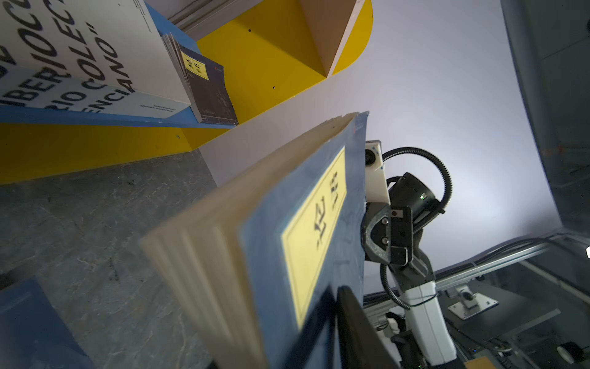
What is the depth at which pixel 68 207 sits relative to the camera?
0.256 metres

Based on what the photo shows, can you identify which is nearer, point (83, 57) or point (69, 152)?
point (83, 57)

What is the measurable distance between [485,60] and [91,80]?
2.869ft

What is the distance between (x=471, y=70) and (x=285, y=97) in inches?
22.36

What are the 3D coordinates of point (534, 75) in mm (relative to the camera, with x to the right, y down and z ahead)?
(1839, -776, 1611)

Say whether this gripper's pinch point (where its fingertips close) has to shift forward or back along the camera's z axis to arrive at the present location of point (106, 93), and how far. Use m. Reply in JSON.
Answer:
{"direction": "forward", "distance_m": 0.067}

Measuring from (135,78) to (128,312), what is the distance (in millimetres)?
274

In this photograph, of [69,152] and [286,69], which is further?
[286,69]

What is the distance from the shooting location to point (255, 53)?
0.485m

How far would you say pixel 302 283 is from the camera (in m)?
0.067

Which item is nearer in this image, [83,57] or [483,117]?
[83,57]

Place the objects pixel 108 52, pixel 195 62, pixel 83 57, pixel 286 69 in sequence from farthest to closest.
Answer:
pixel 286 69, pixel 195 62, pixel 108 52, pixel 83 57

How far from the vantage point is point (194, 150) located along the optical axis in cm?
56.8

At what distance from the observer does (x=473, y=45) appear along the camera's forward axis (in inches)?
23.65

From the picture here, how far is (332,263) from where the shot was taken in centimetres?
9.6

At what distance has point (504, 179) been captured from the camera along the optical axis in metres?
0.658

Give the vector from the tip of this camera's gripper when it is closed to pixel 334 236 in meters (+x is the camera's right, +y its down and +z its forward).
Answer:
(0.018, -0.026, 0.007)

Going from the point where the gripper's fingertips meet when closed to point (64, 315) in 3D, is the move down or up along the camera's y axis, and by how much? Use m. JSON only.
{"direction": "down", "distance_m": 0.080}

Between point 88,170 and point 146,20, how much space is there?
0.688ft

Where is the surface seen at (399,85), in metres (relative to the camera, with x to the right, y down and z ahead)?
(0.308, -0.274, 0.631)

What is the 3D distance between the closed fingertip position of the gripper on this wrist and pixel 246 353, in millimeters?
48

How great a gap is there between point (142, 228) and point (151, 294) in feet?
0.315

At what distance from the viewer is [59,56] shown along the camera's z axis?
126 millimetres

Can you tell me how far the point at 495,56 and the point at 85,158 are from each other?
0.977 metres

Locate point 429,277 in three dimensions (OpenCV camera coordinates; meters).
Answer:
(0.220, 0.151, 0.348)

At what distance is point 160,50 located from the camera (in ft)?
0.772

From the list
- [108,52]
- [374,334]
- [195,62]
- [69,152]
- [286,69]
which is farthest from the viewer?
[286,69]
